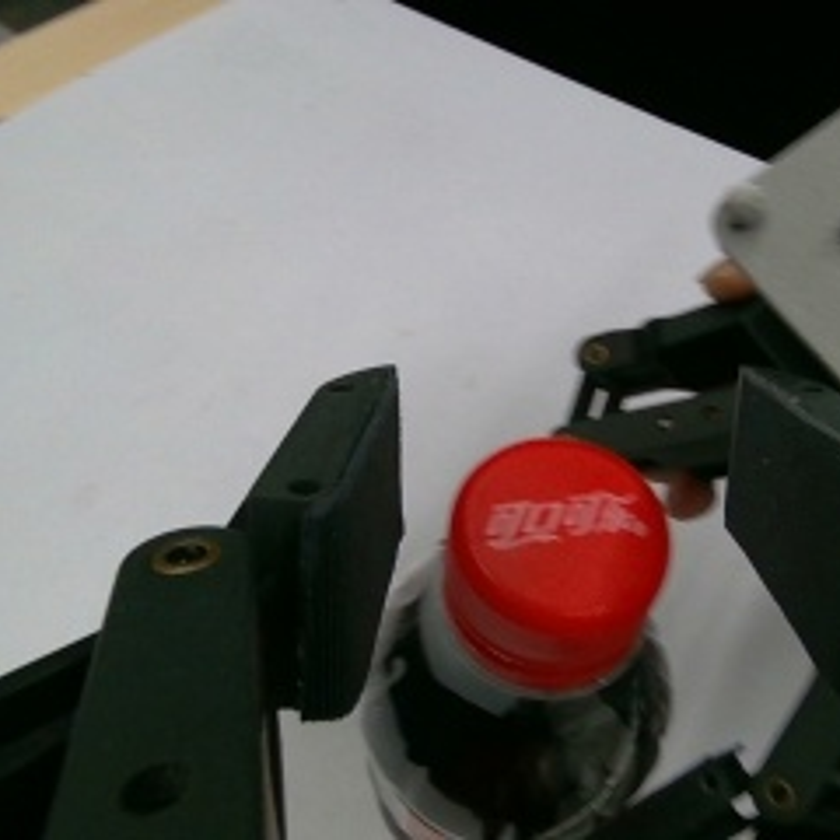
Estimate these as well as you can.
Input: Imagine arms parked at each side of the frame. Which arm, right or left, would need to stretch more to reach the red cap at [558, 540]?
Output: left
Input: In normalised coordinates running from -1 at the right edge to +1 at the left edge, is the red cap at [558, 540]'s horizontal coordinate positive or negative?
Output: negative
